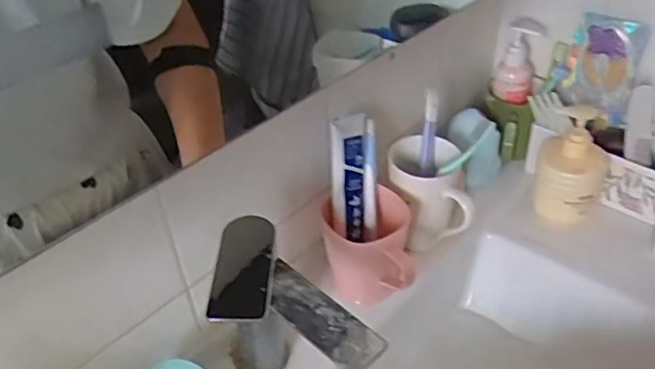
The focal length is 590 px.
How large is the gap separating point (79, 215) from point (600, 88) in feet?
2.254

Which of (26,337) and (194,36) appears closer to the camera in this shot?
(26,337)

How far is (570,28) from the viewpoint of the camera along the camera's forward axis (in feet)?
2.540

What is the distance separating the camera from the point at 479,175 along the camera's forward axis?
0.767 meters

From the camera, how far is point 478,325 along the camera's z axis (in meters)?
0.707

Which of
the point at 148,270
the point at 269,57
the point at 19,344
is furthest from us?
the point at 269,57

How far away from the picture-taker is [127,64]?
33.53 inches

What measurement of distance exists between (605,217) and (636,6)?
26.5cm

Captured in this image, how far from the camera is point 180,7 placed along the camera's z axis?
2.362ft

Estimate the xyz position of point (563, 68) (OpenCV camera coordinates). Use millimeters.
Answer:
(294, -145, 744)

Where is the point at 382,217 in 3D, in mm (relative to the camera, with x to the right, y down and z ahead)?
(59, 36, 638)

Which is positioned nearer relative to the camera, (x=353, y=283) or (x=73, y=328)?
(x=73, y=328)

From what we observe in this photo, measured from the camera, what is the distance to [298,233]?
667 mm

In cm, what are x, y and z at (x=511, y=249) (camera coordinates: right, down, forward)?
(21.7, 7.7, 70.0)

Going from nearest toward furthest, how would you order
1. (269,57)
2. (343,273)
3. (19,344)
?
1. (19,344)
2. (343,273)
3. (269,57)

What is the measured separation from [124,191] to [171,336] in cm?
32.8

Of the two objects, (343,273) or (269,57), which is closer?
(343,273)

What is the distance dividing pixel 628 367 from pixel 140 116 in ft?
2.369

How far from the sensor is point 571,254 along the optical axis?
0.698 m

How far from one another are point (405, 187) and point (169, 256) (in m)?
0.256

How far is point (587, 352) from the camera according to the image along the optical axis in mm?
652

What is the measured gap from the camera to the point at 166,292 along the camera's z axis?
0.544m

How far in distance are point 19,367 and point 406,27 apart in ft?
2.064
